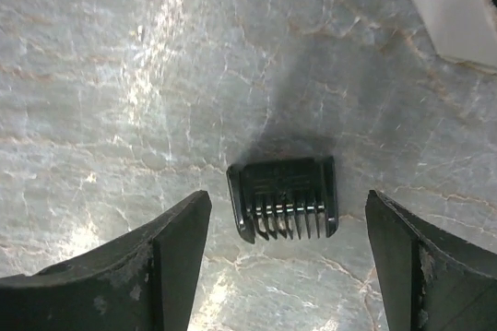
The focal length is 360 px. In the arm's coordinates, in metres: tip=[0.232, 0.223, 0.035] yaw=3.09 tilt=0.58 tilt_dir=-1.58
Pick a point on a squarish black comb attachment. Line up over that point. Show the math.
Squarish black comb attachment: pixel (285, 199)
Where the gripper would land: (288, 189)
Error right in the picture: about -0.001 m
Error up in the picture: about -0.004 m
Picture right, in the arm's axes = (cos(yaw), sin(yaw)) = (cos(3.09), sin(3.09)) = (-0.999, 0.052)
Picture up, in the arm's axes = (-sin(yaw), cos(yaw)) = (-0.052, -0.999)
Move = error right * picture right + error up * picture up = -0.001 * (-0.999, 0.052) + (-0.004) * (-0.052, -0.999) = (0.001, 0.004) m
Goal = tip + move = (0.232, 0.223) + (0.001, 0.004) = (0.233, 0.227) m
Length of the move = sqrt(0.001^2 + 0.004^2) = 0.004 m
Lined up before moving (within 0.02 m)? 0.004 < 0.02, so yes
